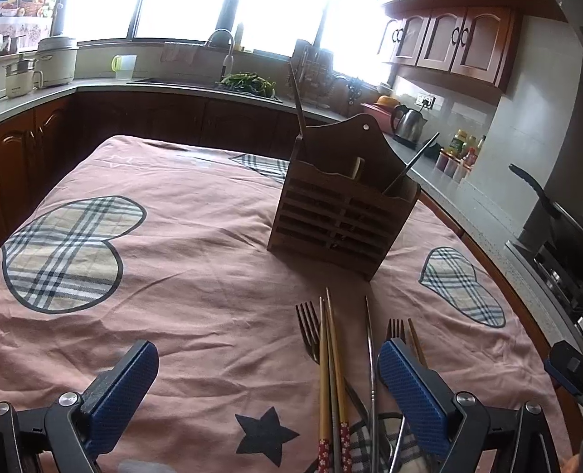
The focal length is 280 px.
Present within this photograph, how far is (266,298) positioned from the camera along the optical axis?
0.267m

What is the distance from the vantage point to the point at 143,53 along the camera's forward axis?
135.5 cm

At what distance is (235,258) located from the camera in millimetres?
304

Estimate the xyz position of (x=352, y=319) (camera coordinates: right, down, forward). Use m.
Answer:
(0.065, 0.086, 0.280)

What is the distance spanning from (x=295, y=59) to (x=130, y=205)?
5.141ft

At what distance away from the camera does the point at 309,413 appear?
0.180m

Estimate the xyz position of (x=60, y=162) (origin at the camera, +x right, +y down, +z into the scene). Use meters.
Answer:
(-1.133, -0.410, 1.011)

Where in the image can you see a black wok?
(570, 246)

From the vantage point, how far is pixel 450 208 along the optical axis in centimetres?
66.8

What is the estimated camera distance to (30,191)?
795 mm

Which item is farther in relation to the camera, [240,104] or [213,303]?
[240,104]

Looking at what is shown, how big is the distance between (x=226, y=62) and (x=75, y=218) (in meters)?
1.555

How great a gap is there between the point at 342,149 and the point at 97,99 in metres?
1.362

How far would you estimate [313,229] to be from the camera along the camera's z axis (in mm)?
323

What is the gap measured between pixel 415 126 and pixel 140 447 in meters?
1.695

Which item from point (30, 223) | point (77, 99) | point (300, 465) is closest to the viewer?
point (300, 465)

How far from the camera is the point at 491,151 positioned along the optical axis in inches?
33.02
